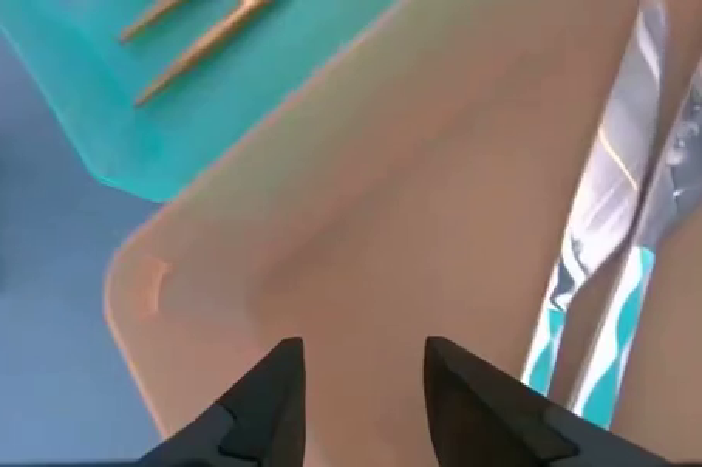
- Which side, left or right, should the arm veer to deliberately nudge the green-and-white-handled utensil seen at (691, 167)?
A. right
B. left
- A
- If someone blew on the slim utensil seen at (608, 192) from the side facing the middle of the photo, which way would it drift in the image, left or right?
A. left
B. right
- B
